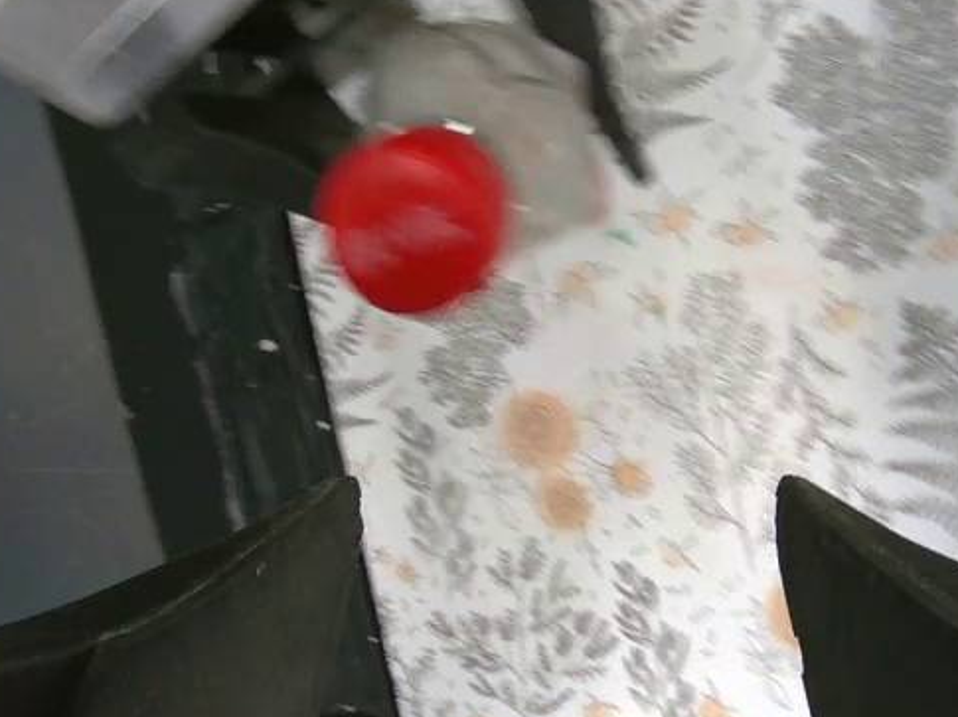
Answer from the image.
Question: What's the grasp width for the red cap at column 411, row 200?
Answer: 3.0 cm.

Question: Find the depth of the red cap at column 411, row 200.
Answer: 12.0 cm.

